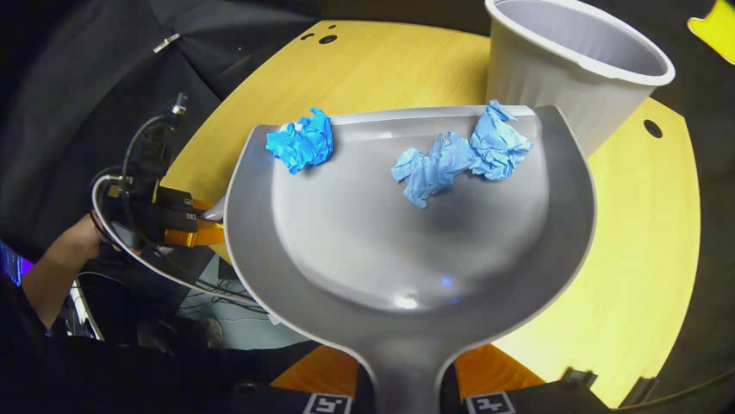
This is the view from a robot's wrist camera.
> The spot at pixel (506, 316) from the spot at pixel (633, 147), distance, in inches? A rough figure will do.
My estimate is 15 in.
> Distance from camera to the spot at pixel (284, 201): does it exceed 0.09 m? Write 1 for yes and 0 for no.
1
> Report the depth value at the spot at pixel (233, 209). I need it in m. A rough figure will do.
Estimated at 0.15 m.
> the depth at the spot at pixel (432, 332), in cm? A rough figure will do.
Depth: 12 cm.
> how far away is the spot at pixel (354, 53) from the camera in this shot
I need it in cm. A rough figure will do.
Roughly 46 cm from the viewpoint.
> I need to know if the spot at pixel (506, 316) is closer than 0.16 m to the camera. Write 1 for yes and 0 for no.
1
